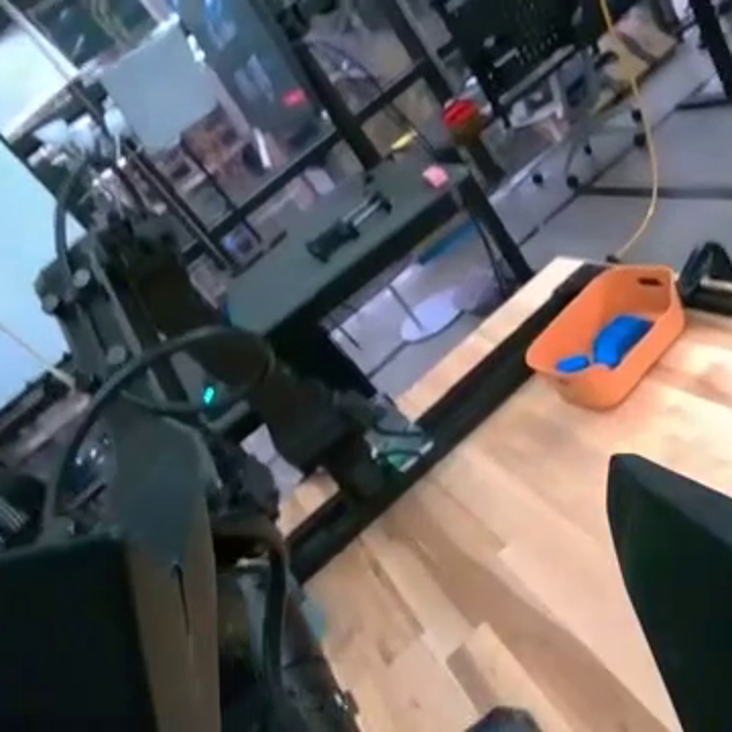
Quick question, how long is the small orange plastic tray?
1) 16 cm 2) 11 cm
1
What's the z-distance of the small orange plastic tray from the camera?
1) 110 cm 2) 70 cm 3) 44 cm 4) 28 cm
2
